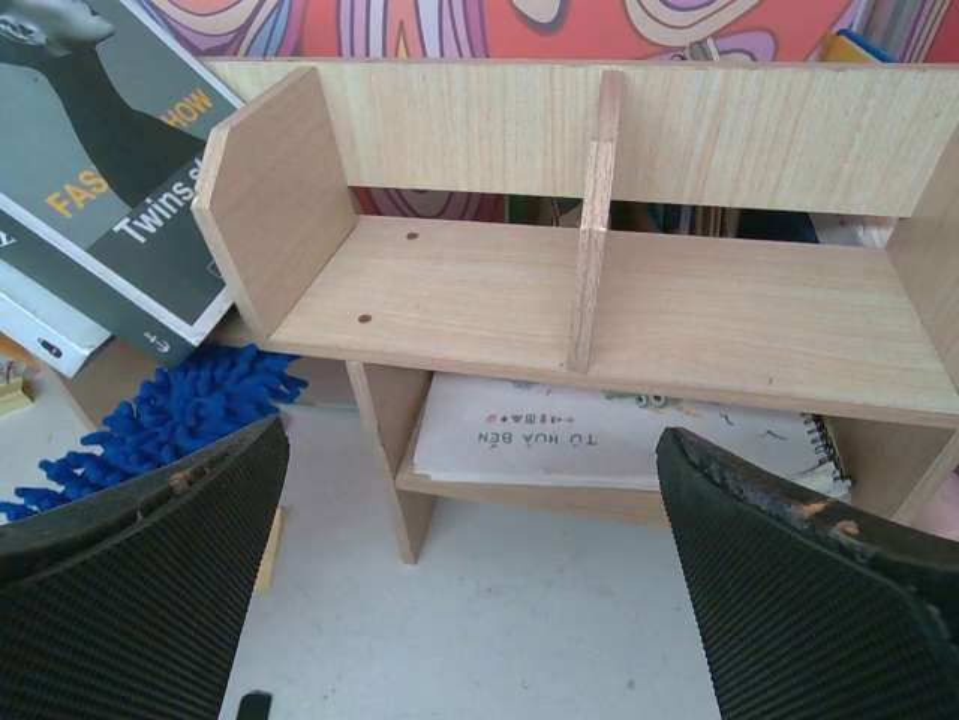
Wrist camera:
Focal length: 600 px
Q: If we only count the gripper's forward direction, how far is the white spiral book at (487, 431) from the fingertips?
A: About 16 centimetres.
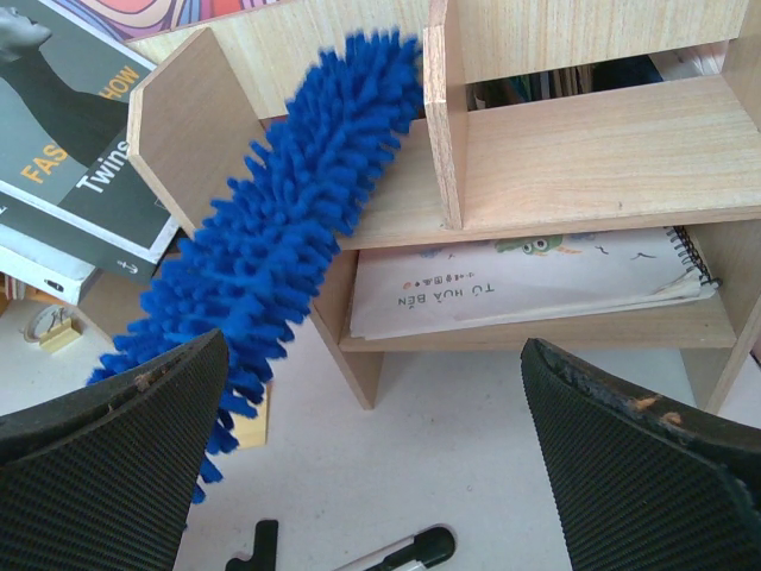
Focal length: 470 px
Q: If we only count the gripper's forward direction, how far is the spiral notebook at (416, 290) from the fingertips?
A: About 19 centimetres.
